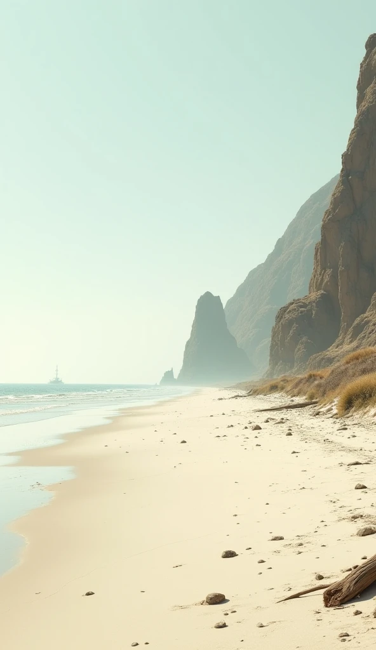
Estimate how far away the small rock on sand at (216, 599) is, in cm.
376.0
